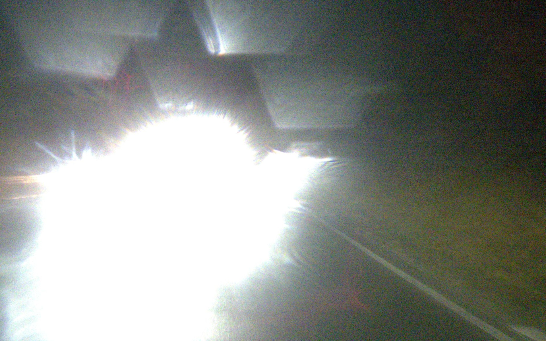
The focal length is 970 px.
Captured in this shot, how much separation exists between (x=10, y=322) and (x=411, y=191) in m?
20.3

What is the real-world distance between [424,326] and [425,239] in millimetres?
9271

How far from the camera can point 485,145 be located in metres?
26.6

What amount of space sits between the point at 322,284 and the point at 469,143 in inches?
743

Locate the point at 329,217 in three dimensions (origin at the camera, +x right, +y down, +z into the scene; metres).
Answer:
(1.56, 1.35, 26.34)

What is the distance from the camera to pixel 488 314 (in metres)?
9.85

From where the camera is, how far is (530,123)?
2643 centimetres

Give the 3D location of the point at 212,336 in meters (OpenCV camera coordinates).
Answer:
(-0.52, 1.49, 8.66)

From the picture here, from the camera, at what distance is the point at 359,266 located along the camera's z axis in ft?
46.9

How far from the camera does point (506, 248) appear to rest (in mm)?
15005

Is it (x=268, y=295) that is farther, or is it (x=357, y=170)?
(x=357, y=170)

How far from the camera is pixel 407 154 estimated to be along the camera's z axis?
36.2m

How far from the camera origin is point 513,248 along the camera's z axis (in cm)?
1457

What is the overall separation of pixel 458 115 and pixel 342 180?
14.1 metres

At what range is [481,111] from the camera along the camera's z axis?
30.4 meters

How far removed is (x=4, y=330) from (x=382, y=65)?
28.8 meters

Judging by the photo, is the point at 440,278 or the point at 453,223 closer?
the point at 440,278

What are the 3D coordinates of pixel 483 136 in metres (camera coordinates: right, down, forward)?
(6.01, -0.85, 27.56)

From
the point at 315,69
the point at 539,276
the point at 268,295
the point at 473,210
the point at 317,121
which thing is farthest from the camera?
the point at 317,121

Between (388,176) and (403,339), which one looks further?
(388,176)

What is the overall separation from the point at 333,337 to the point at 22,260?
727 centimetres

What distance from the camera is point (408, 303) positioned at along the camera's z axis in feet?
35.2

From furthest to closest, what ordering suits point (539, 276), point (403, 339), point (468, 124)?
1. point (468, 124)
2. point (539, 276)
3. point (403, 339)
